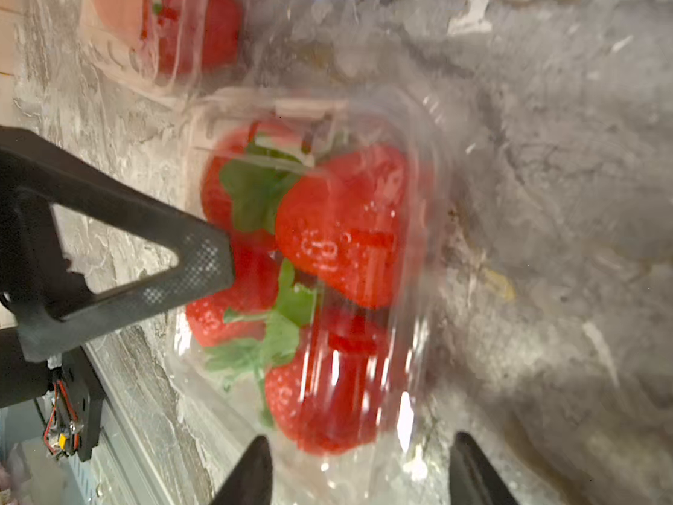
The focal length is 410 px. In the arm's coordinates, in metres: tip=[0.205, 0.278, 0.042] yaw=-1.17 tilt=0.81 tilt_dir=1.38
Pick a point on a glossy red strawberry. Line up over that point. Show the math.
Glossy red strawberry: pixel (341, 211)
Going straight down, the gripper lands at: (439, 409)
Offset right in the picture ≈ -0.007 m
Offset up in the picture ≈ 0.054 m
Picture right, in the arm's axes = (cos(yaw), sin(yaw)) = (cos(-1.17), sin(-1.17)) = (0.390, -0.921)
Picture up, in the arm's axes = (-sin(yaw), cos(yaw)) = (0.921, 0.390)
Move = offset right × picture right + offset up × picture up = -0.007 × (0.390, -0.921) + 0.054 × (0.921, 0.390) = (0.047, 0.028) m
Target = tip + move = (0.205, 0.278) + (0.047, 0.028) = (0.252, 0.306) m
Length of the move = √(0.047² + 0.028²) = 0.055 m
Lined up before the move (within 0.02 m)? 0.055 ≥ 0.02, so no
